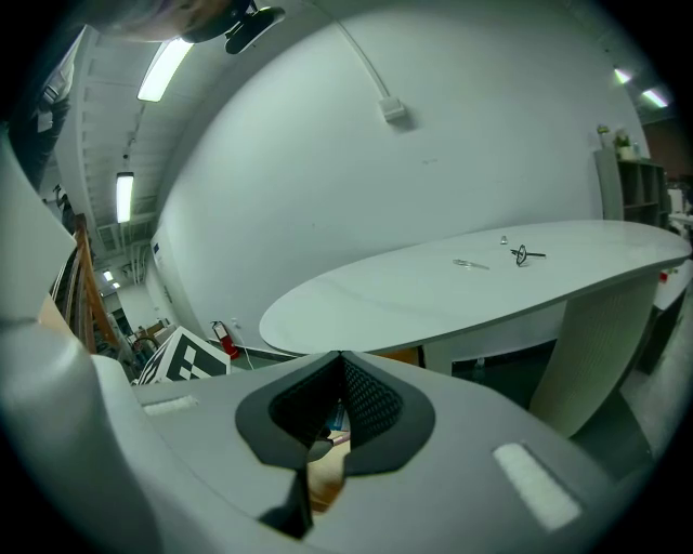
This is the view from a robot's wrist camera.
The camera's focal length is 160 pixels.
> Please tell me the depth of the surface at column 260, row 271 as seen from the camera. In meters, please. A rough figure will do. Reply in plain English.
By my estimate, the surface at column 260, row 271 is 1.04 m from the camera.
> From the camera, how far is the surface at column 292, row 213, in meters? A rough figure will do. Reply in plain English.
Measured from the camera, the surface at column 292, row 213 is 0.81 m away.
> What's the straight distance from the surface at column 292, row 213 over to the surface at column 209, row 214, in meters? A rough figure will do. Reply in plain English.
A straight line from the surface at column 292, row 213 to the surface at column 209, row 214 would be 0.90 m long.
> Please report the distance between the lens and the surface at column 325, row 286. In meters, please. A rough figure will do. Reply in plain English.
The distance from the camera to the surface at column 325, row 286 is 0.48 m.
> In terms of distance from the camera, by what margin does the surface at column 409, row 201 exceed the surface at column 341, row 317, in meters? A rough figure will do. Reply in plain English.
The range offset of the surface at column 409, row 201 beyond the surface at column 341, row 317 is 0.35 m.
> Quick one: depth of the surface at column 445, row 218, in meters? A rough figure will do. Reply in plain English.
From the lens, the surface at column 445, row 218 is about 0.58 m away.
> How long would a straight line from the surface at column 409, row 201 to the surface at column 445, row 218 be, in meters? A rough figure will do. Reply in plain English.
Measured in 3D, the distance from the surface at column 409, row 201 to the surface at column 445, row 218 is 0.16 m.
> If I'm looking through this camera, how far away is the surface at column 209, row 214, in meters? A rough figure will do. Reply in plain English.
Seen from the camera, the surface at column 209, row 214 lies at a depth of 1.08 m.
